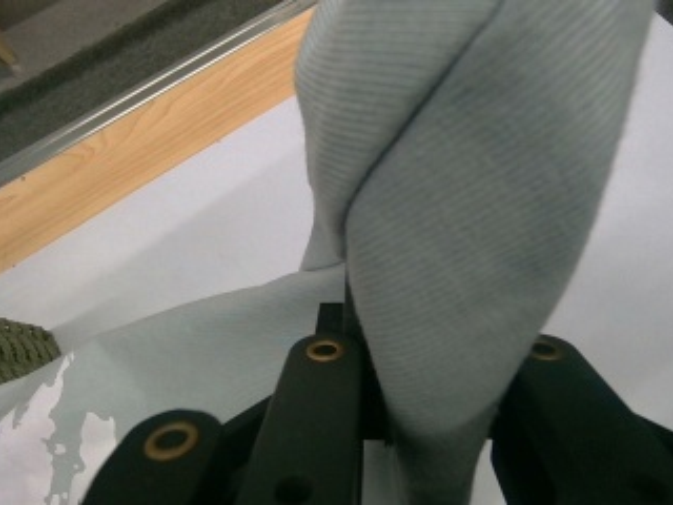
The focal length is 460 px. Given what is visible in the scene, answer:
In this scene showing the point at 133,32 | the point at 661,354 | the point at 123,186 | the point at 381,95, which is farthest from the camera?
the point at 133,32

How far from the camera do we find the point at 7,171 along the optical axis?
1134mm

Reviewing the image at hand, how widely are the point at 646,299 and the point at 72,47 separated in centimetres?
141.5

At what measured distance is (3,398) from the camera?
248 millimetres

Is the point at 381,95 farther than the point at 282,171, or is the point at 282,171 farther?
the point at 282,171

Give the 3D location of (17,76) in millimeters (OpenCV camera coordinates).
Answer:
(-824, -455, 1215)

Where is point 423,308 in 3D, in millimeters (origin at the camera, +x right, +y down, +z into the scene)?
(12, 8, 61)

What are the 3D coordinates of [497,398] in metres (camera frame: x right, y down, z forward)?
(0.024, 0.022, 0.067)

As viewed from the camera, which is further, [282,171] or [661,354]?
[282,171]

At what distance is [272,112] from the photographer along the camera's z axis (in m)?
0.41

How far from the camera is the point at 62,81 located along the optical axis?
120.2 cm

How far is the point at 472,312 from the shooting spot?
0.195 feet

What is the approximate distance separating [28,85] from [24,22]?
0.705ft

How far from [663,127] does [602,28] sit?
0.41 m

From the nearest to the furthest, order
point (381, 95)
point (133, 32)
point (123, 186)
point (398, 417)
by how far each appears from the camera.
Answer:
point (381, 95)
point (398, 417)
point (123, 186)
point (133, 32)

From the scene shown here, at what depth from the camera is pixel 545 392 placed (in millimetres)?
66

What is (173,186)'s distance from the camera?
1.303 feet

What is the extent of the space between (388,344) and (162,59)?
1.31 m

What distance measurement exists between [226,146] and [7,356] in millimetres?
222

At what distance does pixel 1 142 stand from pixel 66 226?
38.80 inches

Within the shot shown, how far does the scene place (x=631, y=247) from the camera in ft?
1.09

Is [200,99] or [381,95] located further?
[200,99]

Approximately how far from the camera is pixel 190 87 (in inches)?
17.82
